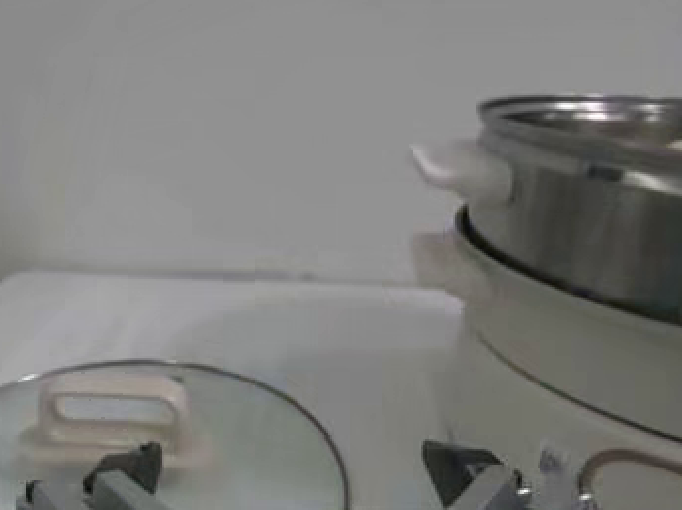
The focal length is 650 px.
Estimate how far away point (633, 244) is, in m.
0.284
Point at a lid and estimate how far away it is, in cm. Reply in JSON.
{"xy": [252, 461], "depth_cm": 42.1}
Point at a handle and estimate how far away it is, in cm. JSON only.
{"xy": [459, 167], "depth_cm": 35.1}
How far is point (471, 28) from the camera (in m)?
0.613
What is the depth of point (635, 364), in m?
0.299
